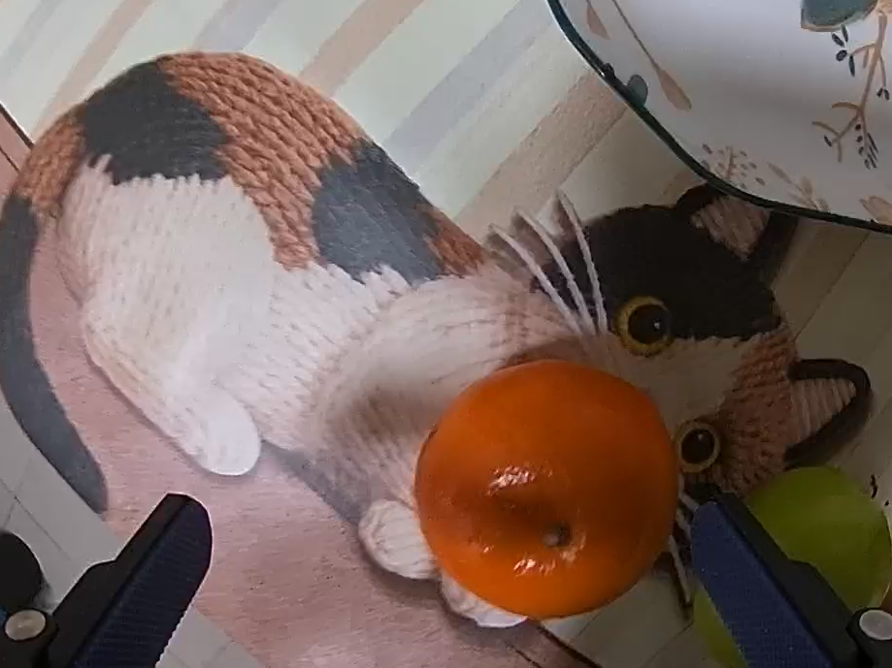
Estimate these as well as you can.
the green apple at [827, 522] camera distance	0.119 m
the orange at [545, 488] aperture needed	0.061 m
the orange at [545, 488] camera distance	0.118 m
